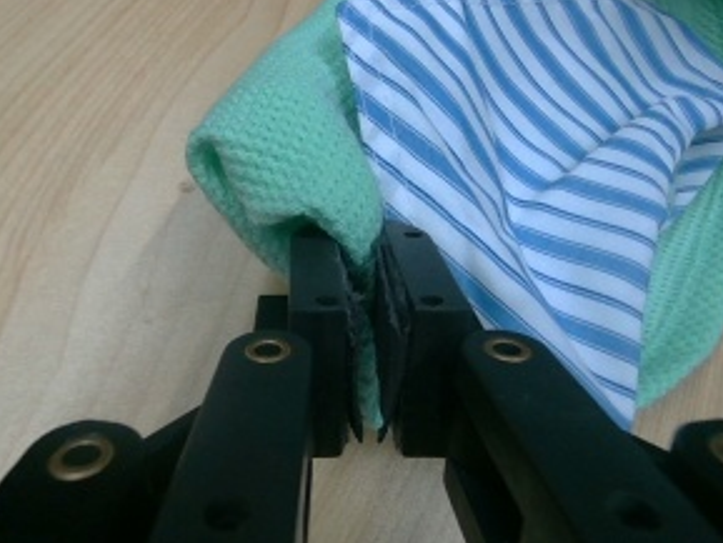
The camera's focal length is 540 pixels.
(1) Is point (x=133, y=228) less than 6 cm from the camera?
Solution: No.
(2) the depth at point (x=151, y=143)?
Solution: About 15.7 cm.
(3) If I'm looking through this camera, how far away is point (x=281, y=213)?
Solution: About 9.5 cm.
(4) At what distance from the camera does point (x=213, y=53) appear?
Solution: About 17.6 cm.
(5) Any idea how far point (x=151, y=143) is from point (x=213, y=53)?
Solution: About 4.1 cm.
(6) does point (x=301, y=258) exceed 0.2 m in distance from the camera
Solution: No.
